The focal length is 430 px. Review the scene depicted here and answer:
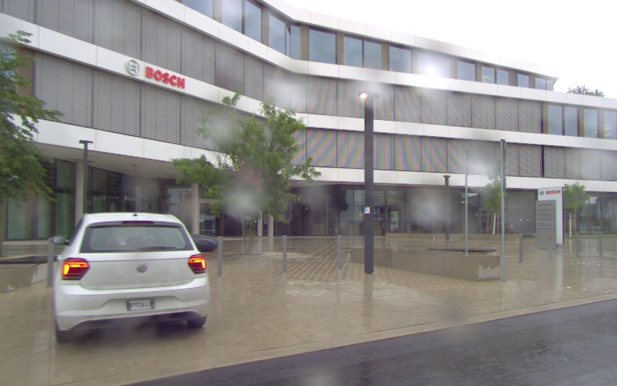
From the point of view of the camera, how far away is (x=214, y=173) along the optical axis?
51.1 ft

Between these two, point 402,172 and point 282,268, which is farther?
point 402,172

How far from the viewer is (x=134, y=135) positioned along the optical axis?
23.8 m

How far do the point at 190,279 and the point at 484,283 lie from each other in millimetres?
6608

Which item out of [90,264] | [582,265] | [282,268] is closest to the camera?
[90,264]

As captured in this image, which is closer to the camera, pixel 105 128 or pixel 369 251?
pixel 369 251

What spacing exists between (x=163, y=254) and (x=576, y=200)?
1458 inches

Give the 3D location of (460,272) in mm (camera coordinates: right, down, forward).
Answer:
(3657, 1830, 10186)

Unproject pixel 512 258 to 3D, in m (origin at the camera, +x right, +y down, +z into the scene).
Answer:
(6.97, 2.16, 14.53)

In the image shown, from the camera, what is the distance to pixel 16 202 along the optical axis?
13711 millimetres

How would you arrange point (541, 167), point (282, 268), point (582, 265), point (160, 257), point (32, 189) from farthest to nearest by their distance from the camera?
1. point (541, 167)
2. point (32, 189)
3. point (582, 265)
4. point (282, 268)
5. point (160, 257)

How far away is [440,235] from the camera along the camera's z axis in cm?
3232

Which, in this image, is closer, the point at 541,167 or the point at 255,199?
the point at 255,199

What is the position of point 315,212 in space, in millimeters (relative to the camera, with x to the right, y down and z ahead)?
(754, 2001, 44763)

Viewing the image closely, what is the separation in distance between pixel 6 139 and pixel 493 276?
47.4ft

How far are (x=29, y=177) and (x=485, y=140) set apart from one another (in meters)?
37.3

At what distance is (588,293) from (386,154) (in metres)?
30.3

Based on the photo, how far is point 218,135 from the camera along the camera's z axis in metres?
14.5

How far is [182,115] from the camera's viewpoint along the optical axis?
2694 cm

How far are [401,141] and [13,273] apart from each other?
1338 inches

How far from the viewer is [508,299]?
7310 millimetres

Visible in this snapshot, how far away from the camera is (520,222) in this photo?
42.7 m

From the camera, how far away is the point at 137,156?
80.9ft
